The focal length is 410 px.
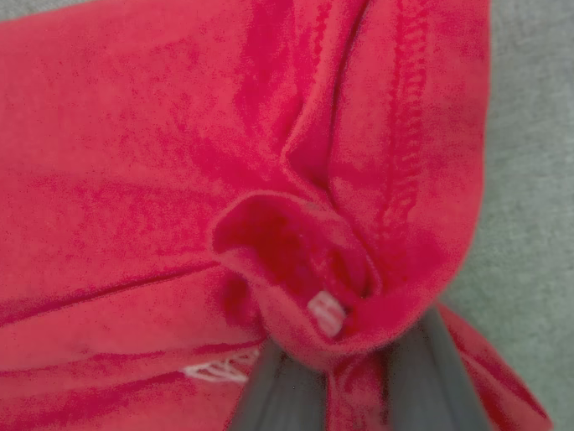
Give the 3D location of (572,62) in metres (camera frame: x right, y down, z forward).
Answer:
(0.078, -0.042, 0.100)

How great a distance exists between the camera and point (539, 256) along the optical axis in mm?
108

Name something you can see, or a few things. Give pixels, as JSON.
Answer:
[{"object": "stitched hem", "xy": [411, 88]}, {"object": "garment", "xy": [69, 215]}]

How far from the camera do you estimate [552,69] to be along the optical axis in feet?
0.331

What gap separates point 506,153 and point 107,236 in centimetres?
10.7

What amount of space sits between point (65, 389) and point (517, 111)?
14.2 cm

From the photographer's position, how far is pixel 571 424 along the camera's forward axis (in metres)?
0.113

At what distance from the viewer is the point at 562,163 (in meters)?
0.103

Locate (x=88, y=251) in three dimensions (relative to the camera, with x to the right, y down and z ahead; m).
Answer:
(-0.050, 0.009, 0.113)

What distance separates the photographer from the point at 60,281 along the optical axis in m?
0.115

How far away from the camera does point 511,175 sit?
10.5 centimetres

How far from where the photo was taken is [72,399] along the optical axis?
0.390ft

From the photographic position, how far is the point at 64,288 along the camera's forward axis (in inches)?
4.54
